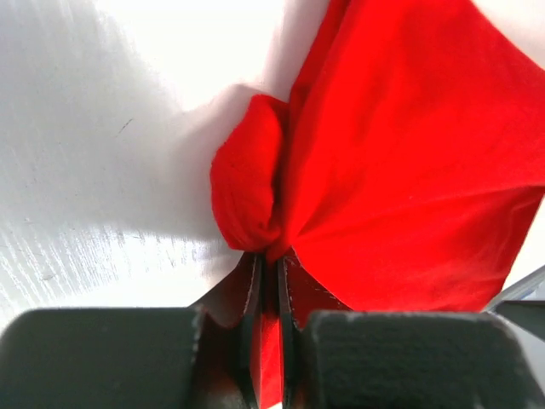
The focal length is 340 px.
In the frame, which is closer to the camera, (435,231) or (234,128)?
(234,128)

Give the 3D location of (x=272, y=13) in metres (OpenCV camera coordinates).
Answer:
(-0.001, -0.056, 0.095)

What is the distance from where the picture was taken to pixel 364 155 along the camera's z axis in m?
0.136

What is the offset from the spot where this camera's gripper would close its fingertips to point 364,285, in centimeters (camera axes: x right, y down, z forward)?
(5.3, 2.6, 4.0)

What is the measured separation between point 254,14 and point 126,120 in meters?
0.046

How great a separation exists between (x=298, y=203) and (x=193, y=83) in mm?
54

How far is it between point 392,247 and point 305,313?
4.80 inches

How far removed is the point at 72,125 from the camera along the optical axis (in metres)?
0.086

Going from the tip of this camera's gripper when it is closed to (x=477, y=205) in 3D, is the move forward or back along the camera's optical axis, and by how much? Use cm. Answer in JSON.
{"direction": "forward", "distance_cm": 6.0}

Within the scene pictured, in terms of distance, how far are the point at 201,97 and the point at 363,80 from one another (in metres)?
0.057

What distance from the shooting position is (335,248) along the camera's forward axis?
0.521 feet

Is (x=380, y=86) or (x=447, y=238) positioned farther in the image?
(x=447, y=238)

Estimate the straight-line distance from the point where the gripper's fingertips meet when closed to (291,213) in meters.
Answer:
0.031

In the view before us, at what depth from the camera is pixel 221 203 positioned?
0.370ft

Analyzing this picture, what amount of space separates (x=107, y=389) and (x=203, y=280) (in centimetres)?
11.9

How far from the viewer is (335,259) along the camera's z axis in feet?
0.536

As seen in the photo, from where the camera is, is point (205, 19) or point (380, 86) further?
point (380, 86)

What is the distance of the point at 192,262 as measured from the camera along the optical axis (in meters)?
0.136

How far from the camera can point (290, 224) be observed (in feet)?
0.412

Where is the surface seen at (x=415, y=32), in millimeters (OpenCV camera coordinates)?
(50, -62, 116)

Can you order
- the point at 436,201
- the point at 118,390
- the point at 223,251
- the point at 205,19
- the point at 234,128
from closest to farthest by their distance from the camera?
the point at 118,390 → the point at 205,19 → the point at 234,128 → the point at 223,251 → the point at 436,201

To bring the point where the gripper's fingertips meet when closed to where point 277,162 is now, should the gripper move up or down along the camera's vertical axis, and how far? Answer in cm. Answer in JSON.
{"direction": "up", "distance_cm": 3.4}

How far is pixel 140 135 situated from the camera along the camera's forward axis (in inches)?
3.79

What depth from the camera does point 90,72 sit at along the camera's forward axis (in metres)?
0.081

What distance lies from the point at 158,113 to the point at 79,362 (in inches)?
3.07

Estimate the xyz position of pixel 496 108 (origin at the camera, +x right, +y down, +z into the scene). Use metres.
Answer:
(0.107, -0.049, 0.160)

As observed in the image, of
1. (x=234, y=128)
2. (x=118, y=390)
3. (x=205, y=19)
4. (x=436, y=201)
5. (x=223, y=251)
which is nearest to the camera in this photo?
(x=118, y=390)
